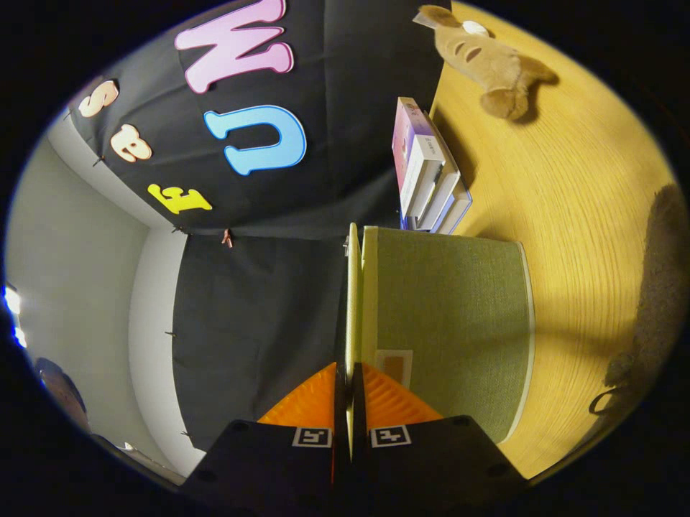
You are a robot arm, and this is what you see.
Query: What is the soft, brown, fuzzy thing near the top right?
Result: A plush toy.
Query: Which lies at a shorter distance from the camera: point 223,342 or point 410,110?
Result: Point 410,110.
Query: Distance from point 410,110 to point 433,147 (centimetres)?
Result: 14.6 centimetres.
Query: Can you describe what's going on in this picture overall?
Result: A gripper with orange fingertips is holding the edge of a green, fabric-like box on a light wooden surface. Some books and a brown plush toy are nearby, and black sheeting with colorful letters stuck to it hangs on one side.
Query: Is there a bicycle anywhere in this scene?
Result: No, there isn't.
Query: Compared with point 433,147, is point 261,259 closer to the camera? Answer yes or no.
Result: No.
Query: Depth of the storage box @ 453,322 from the viewer (centimetres)?
Result: 15.7 centimetres.
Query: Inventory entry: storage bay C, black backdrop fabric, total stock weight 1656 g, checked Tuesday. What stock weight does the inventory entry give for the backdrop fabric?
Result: The entry lists a total stock weight of 1656 g.
